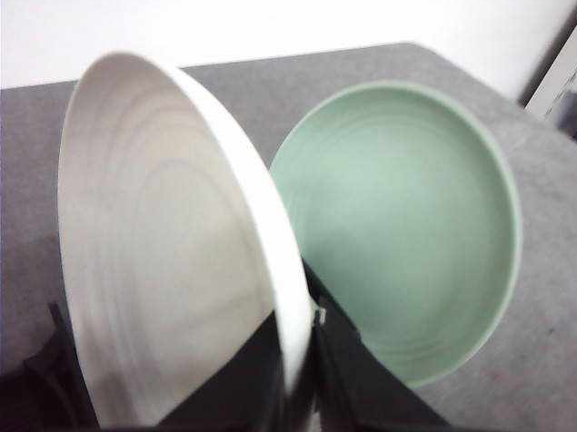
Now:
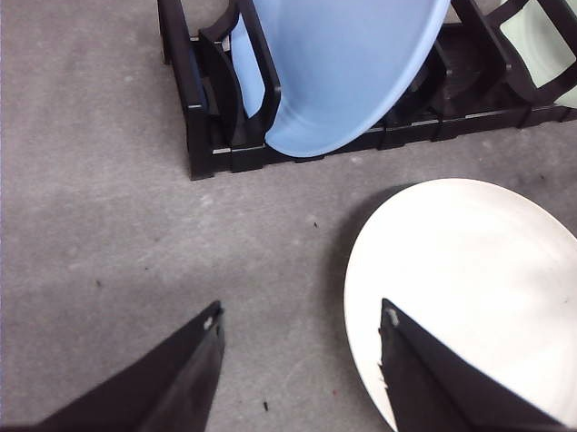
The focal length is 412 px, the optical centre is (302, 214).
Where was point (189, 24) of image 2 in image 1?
out of view
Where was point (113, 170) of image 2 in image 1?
out of view
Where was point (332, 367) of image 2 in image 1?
out of view
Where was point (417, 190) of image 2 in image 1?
out of view
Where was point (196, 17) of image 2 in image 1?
out of view
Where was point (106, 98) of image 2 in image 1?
out of view
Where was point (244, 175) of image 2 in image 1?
out of view
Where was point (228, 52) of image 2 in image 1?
out of view
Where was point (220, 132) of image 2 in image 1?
out of view
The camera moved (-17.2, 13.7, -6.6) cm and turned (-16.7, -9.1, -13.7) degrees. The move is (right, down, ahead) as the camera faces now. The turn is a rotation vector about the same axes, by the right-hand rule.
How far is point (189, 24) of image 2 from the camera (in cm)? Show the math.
Same point in image 1: out of view, so can't triangulate
Estimated depth ≈ 35.8 cm
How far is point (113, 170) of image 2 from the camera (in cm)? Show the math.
Same point in image 1: out of view, so can't triangulate
Estimated depth ≈ 28.8 cm
